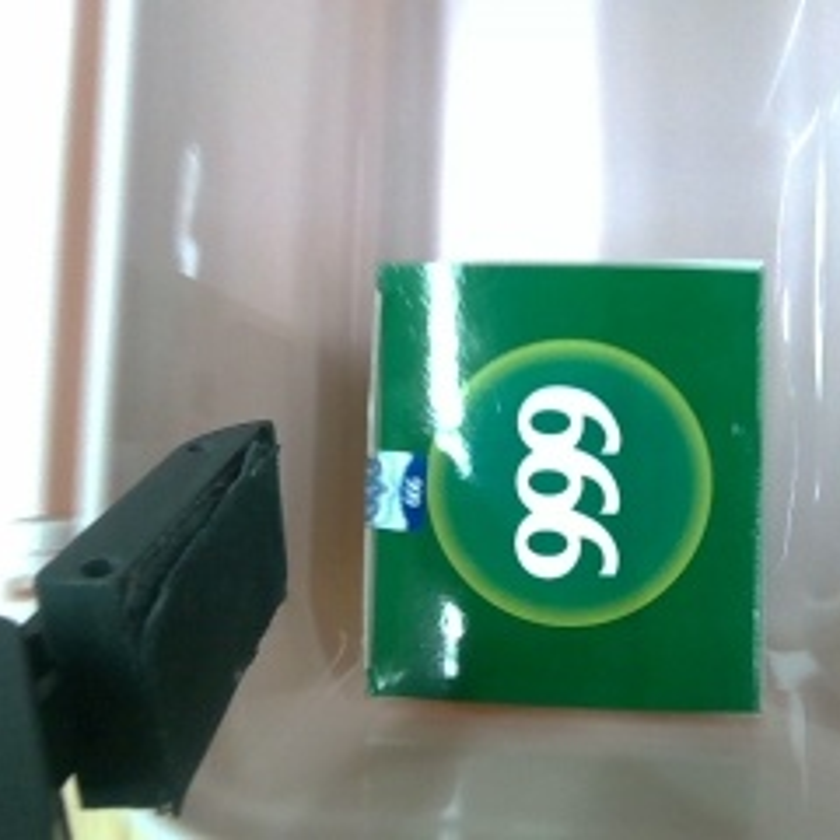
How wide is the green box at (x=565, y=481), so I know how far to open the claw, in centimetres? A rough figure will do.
8 centimetres.

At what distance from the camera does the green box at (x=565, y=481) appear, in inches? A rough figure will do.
6 inches.

